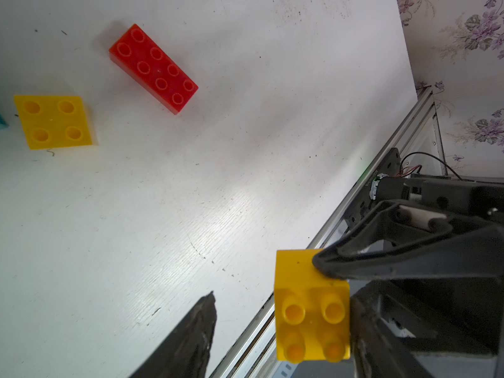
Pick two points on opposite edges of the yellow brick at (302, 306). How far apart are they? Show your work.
Physical size ≈ 3.2 cm
Edge pixels: (275, 307), (349, 305)
Size in the image = √((349 − 275)² + (307 − 305)²) = 74 px
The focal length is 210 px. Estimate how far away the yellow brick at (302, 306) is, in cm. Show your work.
Depth = focal length × physical size / size in the image = 210 × 3.2 / 74 = 9.1 cm
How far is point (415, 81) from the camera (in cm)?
55.9
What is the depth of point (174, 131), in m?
0.219
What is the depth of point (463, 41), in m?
0.454
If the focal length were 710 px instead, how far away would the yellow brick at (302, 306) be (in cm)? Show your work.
Depth = focal length × physical size / size in the image = 710 × 3.2 / 74 = 30.7 cm
